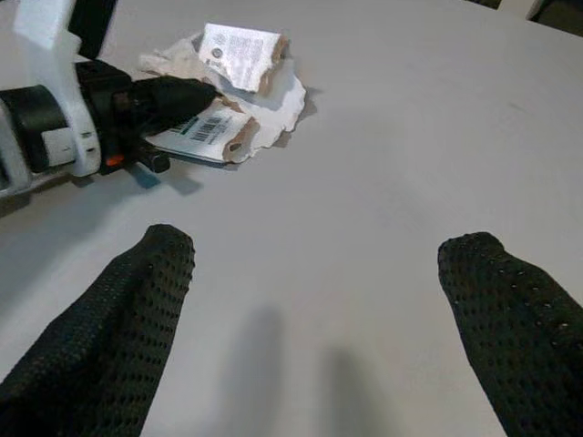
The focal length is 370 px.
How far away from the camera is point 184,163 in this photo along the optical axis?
0.25 metres

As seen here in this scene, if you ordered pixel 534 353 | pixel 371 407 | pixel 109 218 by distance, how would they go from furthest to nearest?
1. pixel 109 218
2. pixel 371 407
3. pixel 534 353

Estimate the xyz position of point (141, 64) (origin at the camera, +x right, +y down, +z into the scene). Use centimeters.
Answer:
(-13.7, -13.5, 33.1)

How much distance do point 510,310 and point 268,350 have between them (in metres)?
0.12

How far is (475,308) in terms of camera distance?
84mm

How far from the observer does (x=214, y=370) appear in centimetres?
16.7

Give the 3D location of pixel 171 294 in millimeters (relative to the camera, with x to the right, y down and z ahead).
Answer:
(-28, 19, 85)

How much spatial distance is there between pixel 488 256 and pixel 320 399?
0.370ft

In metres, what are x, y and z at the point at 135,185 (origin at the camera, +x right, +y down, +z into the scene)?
(-0.101, -0.018, 0.236)

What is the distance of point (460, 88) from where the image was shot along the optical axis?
32.8cm

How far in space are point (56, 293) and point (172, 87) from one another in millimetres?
153

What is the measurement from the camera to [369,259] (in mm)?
205

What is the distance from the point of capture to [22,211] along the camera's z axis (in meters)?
0.22

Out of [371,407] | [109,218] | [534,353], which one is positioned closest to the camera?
[534,353]

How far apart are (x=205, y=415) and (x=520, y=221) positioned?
0.21 meters

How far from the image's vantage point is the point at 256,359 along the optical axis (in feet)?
0.56

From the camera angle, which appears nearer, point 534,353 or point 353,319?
point 534,353

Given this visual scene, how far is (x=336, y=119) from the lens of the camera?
0.942 feet

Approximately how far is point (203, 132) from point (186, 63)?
8.8 cm

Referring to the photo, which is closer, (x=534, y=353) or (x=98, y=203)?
(x=534, y=353)

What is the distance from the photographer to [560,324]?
60mm

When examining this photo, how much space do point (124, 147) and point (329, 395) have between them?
7.59 inches

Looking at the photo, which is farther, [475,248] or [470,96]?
[470,96]
